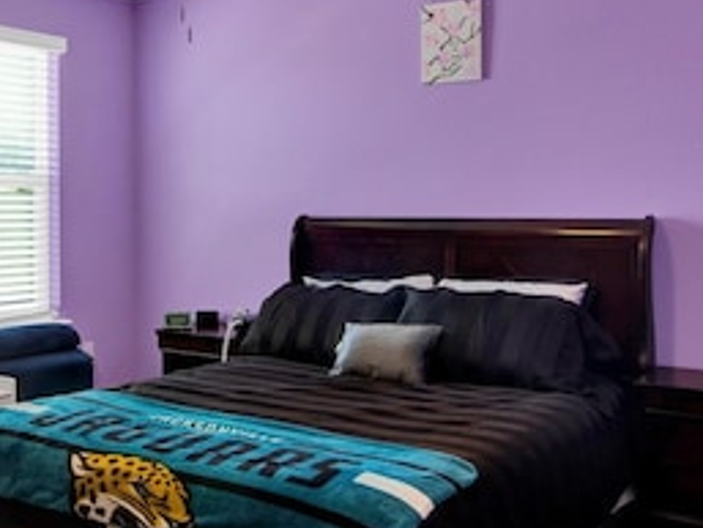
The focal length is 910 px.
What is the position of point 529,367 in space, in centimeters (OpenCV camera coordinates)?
(62, 37, 346)

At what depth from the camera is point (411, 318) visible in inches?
148

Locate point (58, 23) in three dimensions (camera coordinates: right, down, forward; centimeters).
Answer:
(-157, -129, 464)

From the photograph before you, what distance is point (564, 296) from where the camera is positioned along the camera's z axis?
12.4ft

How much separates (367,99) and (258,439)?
7.60 feet

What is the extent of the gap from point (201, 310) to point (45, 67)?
158cm

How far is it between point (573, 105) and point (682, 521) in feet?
5.50

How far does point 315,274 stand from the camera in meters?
4.55

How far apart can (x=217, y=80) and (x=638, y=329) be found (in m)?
2.49

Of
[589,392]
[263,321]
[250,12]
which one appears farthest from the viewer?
[250,12]

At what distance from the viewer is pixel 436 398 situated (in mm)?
3245

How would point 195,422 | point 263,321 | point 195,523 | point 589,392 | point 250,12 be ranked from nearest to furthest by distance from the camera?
1. point 195,523
2. point 195,422
3. point 589,392
4. point 263,321
5. point 250,12

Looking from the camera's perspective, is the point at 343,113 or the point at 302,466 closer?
the point at 302,466

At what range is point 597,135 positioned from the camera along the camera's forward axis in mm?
3983

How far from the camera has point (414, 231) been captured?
4293mm

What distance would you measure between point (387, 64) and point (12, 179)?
77.7 inches

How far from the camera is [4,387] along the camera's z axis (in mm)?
3784

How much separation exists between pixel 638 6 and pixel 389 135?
1.21m

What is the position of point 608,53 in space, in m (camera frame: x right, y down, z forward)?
(1.05, -0.88, 3.94)

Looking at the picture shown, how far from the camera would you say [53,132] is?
15.3 feet

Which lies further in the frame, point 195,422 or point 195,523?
point 195,422

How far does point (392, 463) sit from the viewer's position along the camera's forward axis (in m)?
2.39

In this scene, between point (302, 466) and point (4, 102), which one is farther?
point (4, 102)
